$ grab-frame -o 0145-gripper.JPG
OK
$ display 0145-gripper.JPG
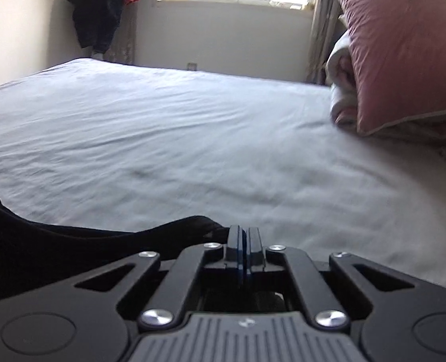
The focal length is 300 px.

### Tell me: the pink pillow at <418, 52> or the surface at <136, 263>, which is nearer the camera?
The surface at <136, 263> is nearer the lens.

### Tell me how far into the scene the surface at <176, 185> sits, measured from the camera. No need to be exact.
That's 0.50 metres.

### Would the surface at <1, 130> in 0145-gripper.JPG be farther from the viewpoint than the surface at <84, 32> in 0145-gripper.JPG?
No.

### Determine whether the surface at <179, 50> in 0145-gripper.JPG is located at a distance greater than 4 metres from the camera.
No.

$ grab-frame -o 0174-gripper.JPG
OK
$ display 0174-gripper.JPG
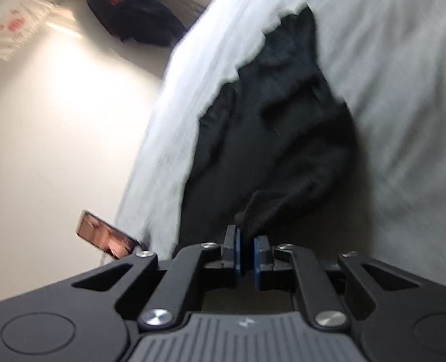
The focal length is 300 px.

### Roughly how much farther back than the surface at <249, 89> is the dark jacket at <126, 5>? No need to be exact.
Looks like 1.79 metres.

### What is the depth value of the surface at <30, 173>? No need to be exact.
1.75 metres.

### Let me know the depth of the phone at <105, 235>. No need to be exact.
About 0.71 metres.

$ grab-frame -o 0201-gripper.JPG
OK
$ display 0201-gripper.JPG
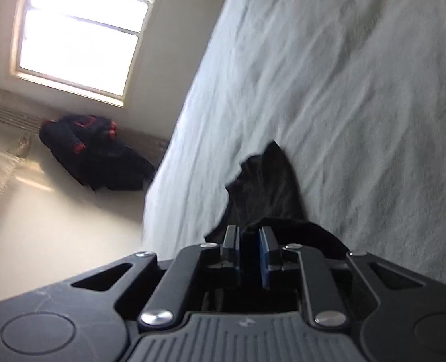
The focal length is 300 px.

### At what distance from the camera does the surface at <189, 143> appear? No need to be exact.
The surface at <189, 143> sits about 0.86 metres away.

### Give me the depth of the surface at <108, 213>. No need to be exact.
2.50 metres.

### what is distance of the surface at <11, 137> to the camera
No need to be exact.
The depth is 2.35 metres.

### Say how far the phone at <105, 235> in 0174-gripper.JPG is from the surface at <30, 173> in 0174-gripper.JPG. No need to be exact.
Somewhere around 1.48 metres.

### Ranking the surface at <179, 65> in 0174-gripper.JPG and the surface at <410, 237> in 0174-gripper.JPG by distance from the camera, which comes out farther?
the surface at <179, 65> in 0174-gripper.JPG

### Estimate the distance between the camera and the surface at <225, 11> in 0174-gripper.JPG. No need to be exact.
It's about 1.01 metres away.

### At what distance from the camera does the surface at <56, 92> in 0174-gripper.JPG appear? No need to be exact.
Around 2.04 metres.

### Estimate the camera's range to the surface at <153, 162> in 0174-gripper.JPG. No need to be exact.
Roughly 1.09 metres.

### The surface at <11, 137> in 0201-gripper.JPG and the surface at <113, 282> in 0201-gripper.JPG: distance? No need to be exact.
Somewhere around 3.11 metres.

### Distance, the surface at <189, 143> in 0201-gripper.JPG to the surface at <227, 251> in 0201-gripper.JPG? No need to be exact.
It's about 0.77 metres.

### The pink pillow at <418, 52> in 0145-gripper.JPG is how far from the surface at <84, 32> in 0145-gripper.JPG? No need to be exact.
~2.34 metres

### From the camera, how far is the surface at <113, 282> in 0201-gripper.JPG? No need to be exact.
Looks like 0.08 metres.

